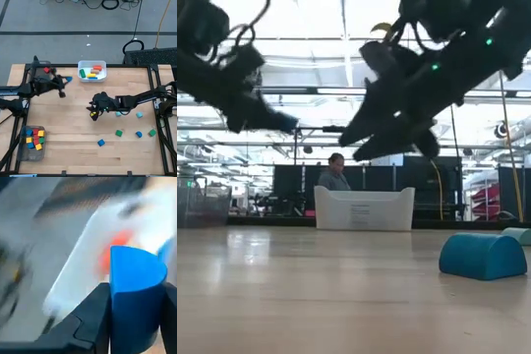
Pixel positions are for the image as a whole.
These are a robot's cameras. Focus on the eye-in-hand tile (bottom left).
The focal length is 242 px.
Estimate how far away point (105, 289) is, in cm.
9.8
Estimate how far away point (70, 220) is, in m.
2.63
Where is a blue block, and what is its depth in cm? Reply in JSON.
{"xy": [136, 294], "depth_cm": 8.7}
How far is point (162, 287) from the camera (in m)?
0.09
